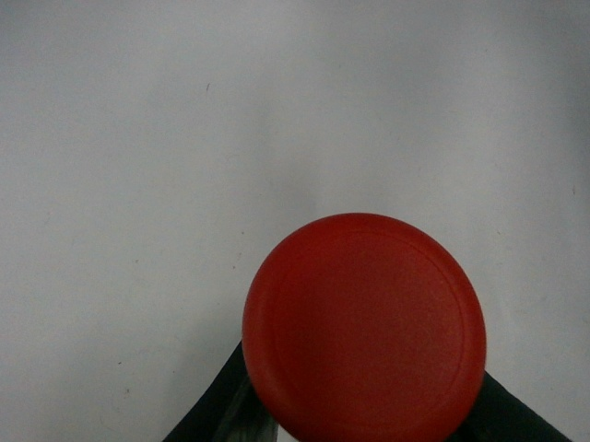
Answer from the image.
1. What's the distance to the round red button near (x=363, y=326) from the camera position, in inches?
I'd say 2.5 in.
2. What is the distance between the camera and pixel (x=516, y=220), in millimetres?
149 mm from the camera.
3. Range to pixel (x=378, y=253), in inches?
Maybe 2.6 in.
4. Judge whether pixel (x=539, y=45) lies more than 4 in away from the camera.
Yes.
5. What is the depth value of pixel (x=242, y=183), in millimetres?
It's about 155 mm away.
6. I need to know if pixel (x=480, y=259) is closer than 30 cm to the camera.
Yes.
